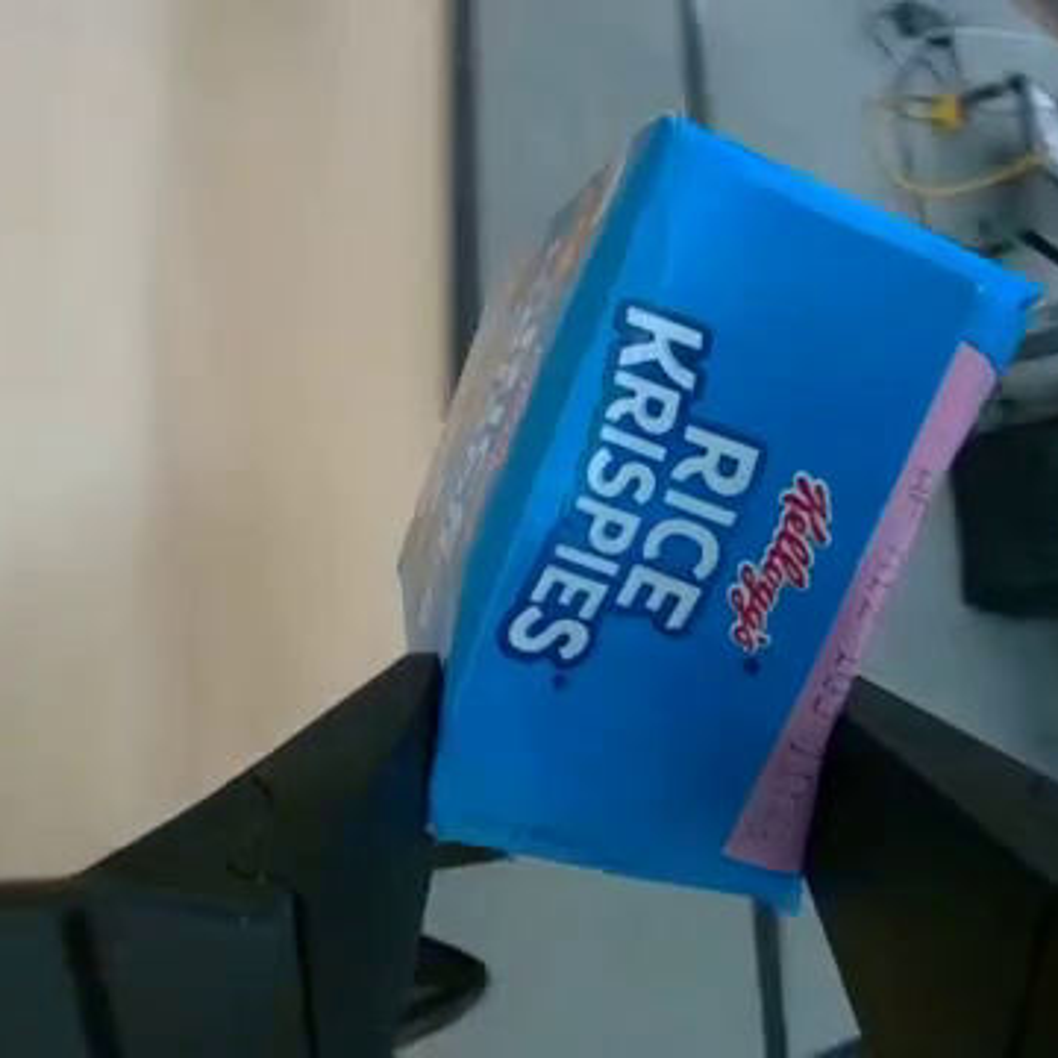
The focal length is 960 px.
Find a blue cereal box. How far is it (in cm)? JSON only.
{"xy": [739, 354], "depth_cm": 8.8}
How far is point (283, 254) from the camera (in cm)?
31.1
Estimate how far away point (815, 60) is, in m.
2.600
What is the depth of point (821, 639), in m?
0.092
